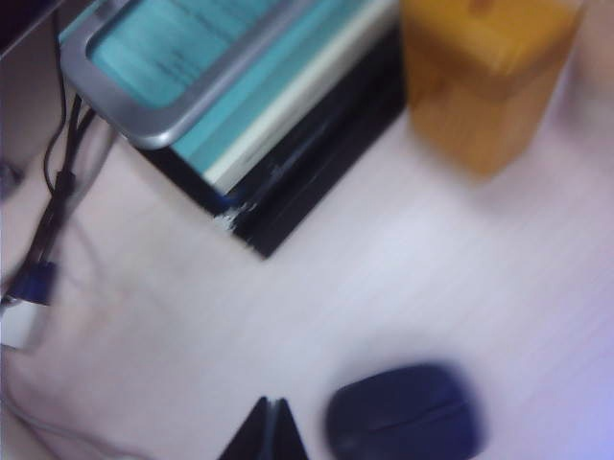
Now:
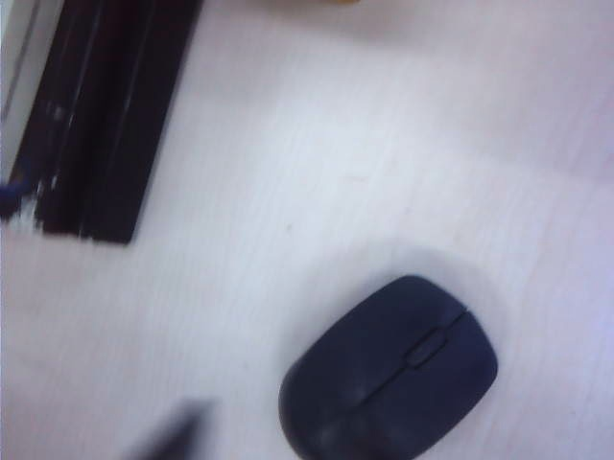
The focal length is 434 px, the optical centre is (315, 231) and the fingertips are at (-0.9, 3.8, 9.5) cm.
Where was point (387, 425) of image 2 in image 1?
[393, 450]
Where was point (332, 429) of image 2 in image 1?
[355, 440]
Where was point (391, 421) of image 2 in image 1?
[397, 449]
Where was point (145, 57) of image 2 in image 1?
[334, 158]
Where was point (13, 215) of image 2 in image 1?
[220, 215]
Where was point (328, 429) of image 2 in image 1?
[353, 439]
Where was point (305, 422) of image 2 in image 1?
[338, 428]
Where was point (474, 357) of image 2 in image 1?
[464, 433]
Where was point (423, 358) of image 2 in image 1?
[429, 420]
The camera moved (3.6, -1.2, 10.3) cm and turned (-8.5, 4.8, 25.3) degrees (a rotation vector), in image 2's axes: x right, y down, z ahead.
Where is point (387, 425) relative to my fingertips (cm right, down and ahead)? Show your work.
Same point in image 1: (393, 450)
Lens distortion: small
With the camera's turn undone = (393, 450) rotated by (8.5, -4.8, -25.3) degrees = (420, 331)
Shift in y = 331 - 425 = -94 px
Pixels from centre = 331 - 231 = 100 px
Depth = (focal length · move down - pixels from centre · move ahead) / shift = (434 · (-1.2) - 100 · 10.3) / (-94) = (-520.8 - 1030) / (-94) = -1550.8 / (-94) = 16.5 cm
Right of the camera = (x - centre x) · depth / focal length = (387 - 315) · 16.5 / 434 = 2.7 cm
Down from the camera = (y - centre y) · depth / focal length = (425 - 231) · 16.5 / 434 = 7.4 cm
Offset = (right, down, depth) - fingertips = (2.7, 7.4, 16.5) - (-0.9, 3.8, 9.5) = (3.6, 3.6, 7.0) cm
Between the fingers? no
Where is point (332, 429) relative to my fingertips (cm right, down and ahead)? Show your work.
Same point in image 1: (355, 440)
Lens distortion: small
With the camera's turn undone = (355, 440) rotated by (8.5, -4.8, -25.3) degrees = (385, 339)
Shift in y = 339 - 429 = -90 px
Pixels from centre = 339 - 231 = 108 px
Depth = (focal length · move down - pixels from centre · move ahead) / shift = (434 · (-1.2) - 108 · 10.3) / (-90) = (-520.8 - 1112.4) / (-90) = -1633.2 / (-90) = 18.1 cm
Right of the camera = (x - centre x) · depth / focal length = (332 - 315) · 18.1 / 434 = 0.7 cm
Down from the camera = (y - centre y) · depth / focal length = (429 - 231) · 18.1 / 434 = 8.3 cm
Offset = (right, down, depth) - fingertips = (0.7, 8.3, 18.1) - (-0.9, 3.8, 9.5) = (1.6, 4.5, 8.6) cm
Between the fingers? no
